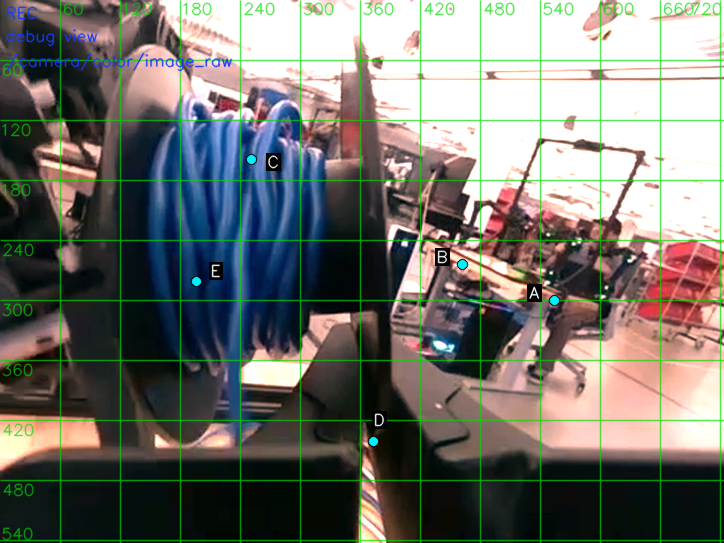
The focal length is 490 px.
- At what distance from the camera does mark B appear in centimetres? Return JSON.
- {"result_cm": 323.9}
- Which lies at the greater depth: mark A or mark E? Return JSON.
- {"result": "mark A"}
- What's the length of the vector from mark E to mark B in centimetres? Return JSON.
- {"result_cm": 321.0}
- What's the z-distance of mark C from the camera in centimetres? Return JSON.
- {"result_cm": 10.7}
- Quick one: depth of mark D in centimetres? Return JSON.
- {"result_cm": 8.6}
